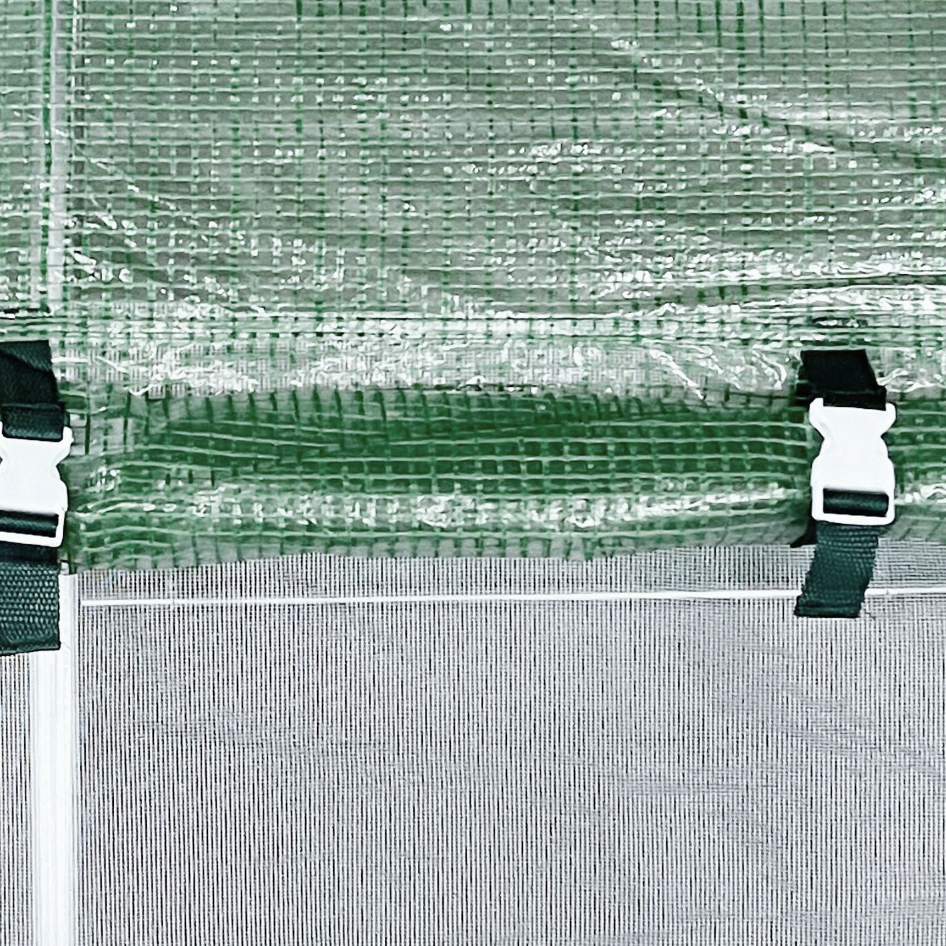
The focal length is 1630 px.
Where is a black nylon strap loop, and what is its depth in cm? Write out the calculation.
Position in the image: (11, 558)
Edges: (26, 342), (26, 650)
Span in pixels = 650 − 342 = 308 px
True span ≈ 12.2 cm
Depth = focal length × true span / span in pixels = 1630 × 12.2 / 308 = 64.6 cm
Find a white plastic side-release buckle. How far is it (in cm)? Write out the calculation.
Position in the image: (852, 461)
Edges: (850, 407), (853, 525)
Span in pixels = √((853 − 850)² + (525 − 407)²) = 118 px
True span ≈ 4.7 cm
Depth = focal length × true span / span in pixels = 1630 × 4.7 / 118 = 64.9 cm
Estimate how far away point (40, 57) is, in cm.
65.4
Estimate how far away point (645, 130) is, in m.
0.659
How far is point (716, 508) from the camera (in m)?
0.652
